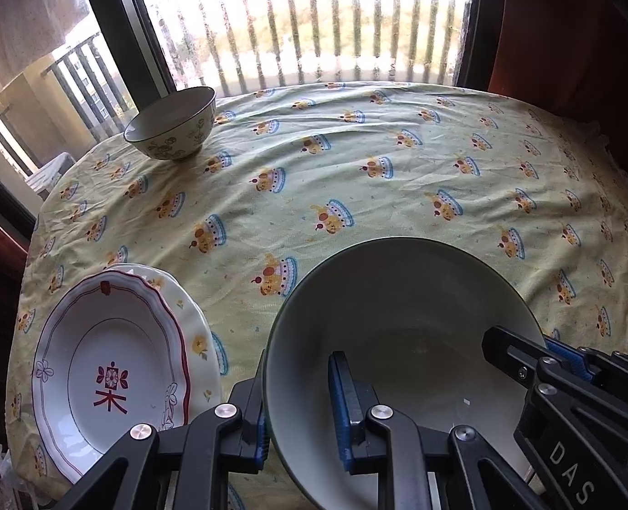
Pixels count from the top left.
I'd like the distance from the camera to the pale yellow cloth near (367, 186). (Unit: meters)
roughly 0.277 meters
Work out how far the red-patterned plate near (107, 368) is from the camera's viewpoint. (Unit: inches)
roughly 6.5 inches
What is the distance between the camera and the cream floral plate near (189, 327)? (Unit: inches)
roughly 6.4 inches
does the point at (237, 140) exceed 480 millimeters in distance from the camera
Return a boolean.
false
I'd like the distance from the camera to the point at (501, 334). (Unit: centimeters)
roughly 10.5 centimeters
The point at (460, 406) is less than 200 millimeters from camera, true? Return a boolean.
true
